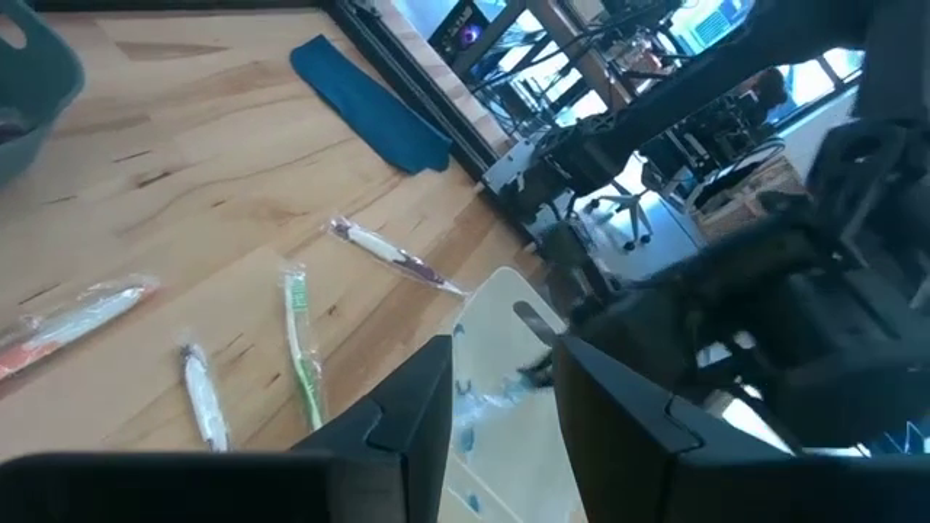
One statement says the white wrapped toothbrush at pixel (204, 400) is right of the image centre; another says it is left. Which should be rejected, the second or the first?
the first
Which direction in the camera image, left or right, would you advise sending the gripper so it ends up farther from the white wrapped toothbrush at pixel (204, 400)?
right
